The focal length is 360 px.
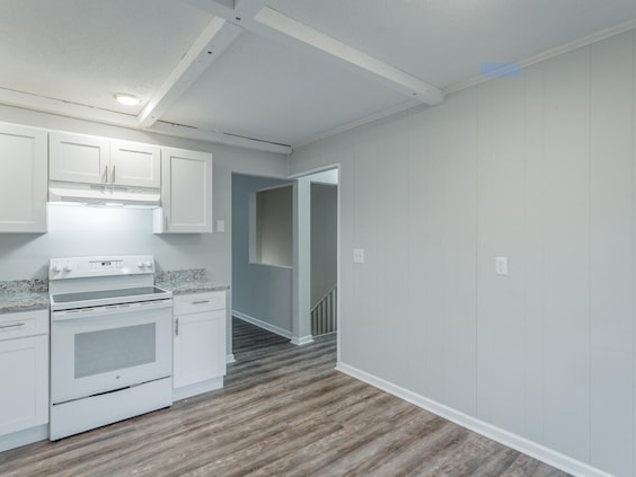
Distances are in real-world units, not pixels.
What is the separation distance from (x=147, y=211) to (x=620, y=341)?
3662 millimetres

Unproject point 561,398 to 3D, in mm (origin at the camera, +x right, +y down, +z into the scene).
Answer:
(1438, 947, 2082)

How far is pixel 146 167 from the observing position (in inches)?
123

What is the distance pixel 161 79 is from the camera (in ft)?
8.21

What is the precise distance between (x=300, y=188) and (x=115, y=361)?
8.80 feet

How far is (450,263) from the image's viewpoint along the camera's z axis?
8.66ft

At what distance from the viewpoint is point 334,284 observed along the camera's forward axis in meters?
5.37

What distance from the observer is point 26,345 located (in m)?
2.37

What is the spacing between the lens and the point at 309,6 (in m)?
1.69

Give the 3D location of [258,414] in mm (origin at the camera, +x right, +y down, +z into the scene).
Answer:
(-455, 1357, 2754)

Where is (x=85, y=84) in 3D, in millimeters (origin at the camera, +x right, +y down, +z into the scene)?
(-1650, -1096, 2553)

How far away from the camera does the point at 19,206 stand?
102 inches

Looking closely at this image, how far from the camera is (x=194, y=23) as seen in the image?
6.01ft

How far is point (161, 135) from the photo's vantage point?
3.46 meters

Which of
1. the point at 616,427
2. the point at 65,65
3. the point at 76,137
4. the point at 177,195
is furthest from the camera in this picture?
the point at 177,195

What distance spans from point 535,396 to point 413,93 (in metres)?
2.14

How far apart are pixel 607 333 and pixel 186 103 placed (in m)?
3.23

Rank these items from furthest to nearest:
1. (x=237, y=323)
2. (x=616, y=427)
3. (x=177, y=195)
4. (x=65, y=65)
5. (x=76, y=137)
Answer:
(x=237, y=323) > (x=177, y=195) > (x=76, y=137) > (x=65, y=65) > (x=616, y=427)

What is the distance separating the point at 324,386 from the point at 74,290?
89.2 inches

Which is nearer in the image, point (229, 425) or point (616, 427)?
point (616, 427)

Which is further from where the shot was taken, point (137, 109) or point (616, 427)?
point (137, 109)

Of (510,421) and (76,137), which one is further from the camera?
(76,137)

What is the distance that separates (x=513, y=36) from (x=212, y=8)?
1.58 meters
